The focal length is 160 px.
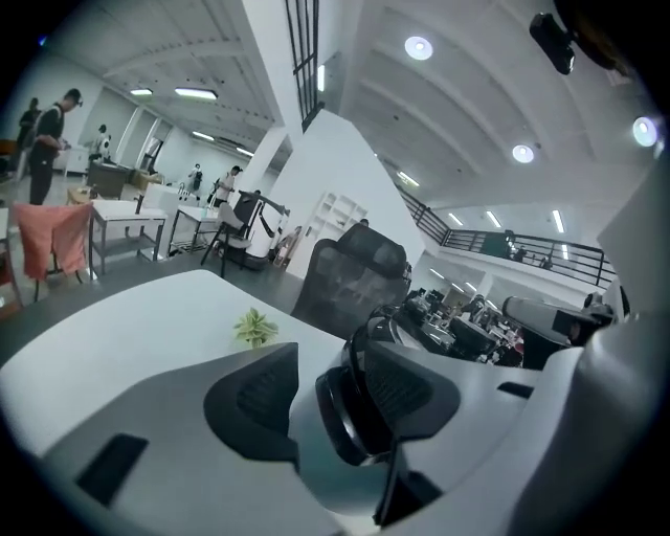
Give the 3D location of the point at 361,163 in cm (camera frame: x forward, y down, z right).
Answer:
(326.0, -228.6, 67.2)

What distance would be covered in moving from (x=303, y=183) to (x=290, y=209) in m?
0.65

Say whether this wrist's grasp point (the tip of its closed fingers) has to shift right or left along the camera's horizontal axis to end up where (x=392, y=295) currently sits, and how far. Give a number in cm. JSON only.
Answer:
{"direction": "right", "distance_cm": 29.3}

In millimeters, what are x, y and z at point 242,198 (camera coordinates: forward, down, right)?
(2029, -944, -1301)

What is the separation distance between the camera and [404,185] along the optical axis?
739.4 cm

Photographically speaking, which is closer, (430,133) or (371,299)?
(371,299)

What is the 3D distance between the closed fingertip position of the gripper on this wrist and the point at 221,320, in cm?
35.4

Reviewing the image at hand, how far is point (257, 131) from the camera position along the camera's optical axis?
3.32 metres

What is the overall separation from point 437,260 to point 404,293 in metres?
6.18

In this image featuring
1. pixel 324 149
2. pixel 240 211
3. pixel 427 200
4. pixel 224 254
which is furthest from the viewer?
pixel 427 200

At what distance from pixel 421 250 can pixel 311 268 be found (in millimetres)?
3967

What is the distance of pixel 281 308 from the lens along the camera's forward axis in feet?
6.16

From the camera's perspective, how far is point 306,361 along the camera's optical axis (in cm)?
34.4

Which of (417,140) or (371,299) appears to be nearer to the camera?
(371,299)

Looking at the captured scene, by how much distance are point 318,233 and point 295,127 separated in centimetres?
226.2

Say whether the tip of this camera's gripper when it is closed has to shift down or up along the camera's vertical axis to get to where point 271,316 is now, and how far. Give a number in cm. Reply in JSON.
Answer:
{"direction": "down", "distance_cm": 10.5}

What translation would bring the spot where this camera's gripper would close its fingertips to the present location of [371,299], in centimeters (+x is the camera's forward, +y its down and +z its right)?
(65.5, 12.8, 18.5)

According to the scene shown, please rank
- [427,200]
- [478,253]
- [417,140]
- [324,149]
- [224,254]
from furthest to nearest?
[427,200]
[417,140]
[478,253]
[324,149]
[224,254]

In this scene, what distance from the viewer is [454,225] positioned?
23.267 feet

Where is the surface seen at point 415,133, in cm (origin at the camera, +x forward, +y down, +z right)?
(434.2, -464.9, 295.2)

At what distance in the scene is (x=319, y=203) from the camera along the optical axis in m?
3.30

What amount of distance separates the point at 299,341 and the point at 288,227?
3272 millimetres

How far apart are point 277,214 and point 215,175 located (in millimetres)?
5052

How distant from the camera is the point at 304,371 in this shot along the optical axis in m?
0.31

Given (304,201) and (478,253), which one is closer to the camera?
(304,201)

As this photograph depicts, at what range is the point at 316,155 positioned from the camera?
3.16 meters

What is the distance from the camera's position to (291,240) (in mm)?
3053
